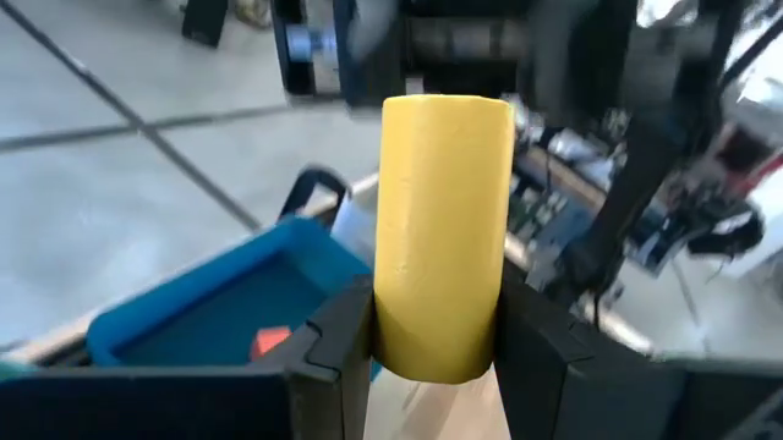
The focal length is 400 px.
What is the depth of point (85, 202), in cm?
139.7
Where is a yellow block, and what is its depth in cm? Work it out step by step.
Location: (447, 146)
Opposite edges: (432, 382), (450, 95)
Apparent size = sqrt((450 - 432)^2 + (382 - 95)^2) = 288 px
Actual size: about 6.0 cm
Distance = focal length * actual size / apparent size = 400 * 6.0 / 288 = 8.3 cm
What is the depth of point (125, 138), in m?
1.740
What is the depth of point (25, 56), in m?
1.821
